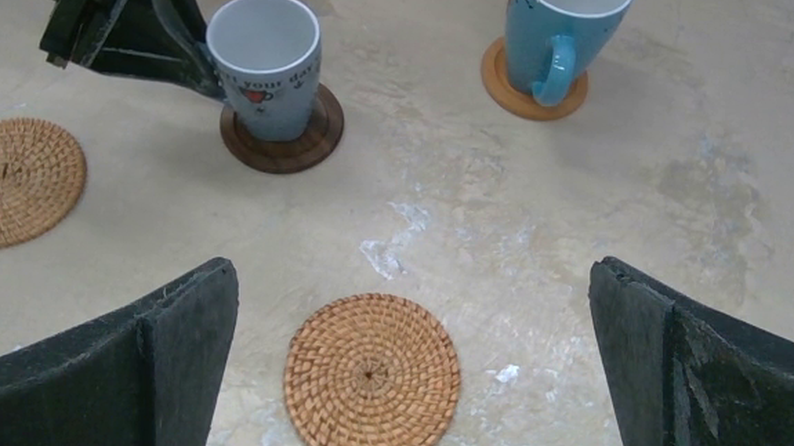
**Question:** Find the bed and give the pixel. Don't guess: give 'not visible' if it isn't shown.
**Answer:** not visible

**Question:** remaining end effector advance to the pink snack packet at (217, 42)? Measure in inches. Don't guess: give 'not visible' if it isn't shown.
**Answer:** not visible

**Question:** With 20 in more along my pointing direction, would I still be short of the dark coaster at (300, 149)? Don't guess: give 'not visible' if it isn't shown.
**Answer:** no

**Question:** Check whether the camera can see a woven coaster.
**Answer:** yes

